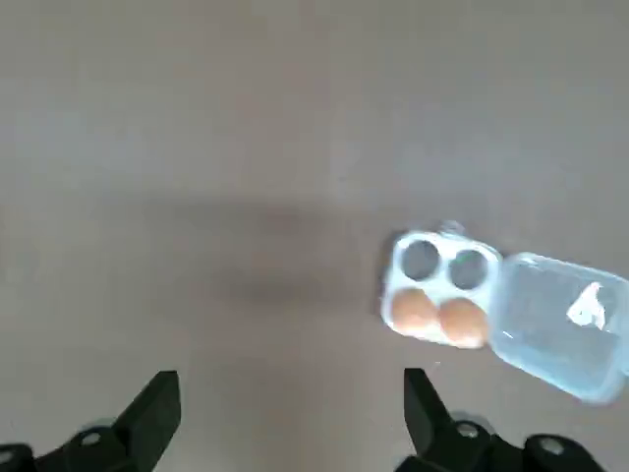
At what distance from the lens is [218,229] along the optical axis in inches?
16.58

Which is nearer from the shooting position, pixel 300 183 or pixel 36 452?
pixel 300 183

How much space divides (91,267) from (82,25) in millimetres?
270

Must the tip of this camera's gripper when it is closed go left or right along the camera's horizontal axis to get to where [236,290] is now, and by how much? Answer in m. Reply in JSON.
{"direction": "left", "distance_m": 0.080}

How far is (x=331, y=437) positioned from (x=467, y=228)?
0.28 meters

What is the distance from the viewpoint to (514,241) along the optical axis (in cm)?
38.7

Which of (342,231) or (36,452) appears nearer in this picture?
(342,231)

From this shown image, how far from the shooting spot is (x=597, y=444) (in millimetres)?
402

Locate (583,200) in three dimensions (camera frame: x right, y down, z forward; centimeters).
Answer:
(26.6, -3.7, 37.5)

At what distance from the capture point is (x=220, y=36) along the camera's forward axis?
398mm

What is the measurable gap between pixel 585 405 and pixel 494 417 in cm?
9.3

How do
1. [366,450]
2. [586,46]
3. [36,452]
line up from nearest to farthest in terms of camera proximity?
[586,46]
[366,450]
[36,452]

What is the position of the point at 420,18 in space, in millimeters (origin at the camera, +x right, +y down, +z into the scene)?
(103, -217, 373)

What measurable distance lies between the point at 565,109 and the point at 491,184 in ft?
0.32

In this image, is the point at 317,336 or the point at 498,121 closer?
the point at 498,121

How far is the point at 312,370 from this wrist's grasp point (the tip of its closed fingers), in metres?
0.29

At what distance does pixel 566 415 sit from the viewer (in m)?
0.40

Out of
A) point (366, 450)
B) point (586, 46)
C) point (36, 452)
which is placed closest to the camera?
point (586, 46)

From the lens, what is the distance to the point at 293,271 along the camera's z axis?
41.7 cm

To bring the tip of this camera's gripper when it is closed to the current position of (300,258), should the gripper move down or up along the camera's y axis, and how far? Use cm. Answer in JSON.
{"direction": "up", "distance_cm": 3.2}

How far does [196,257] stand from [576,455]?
393mm

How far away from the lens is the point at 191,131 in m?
0.41

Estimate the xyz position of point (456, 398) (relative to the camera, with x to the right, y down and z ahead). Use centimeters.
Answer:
(15.3, 17.6, 41.2)

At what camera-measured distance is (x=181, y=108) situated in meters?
0.41

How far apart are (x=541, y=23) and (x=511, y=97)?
72 millimetres

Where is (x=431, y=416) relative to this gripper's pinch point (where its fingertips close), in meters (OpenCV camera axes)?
(0.041, -0.004, -0.049)

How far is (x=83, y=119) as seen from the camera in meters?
0.42
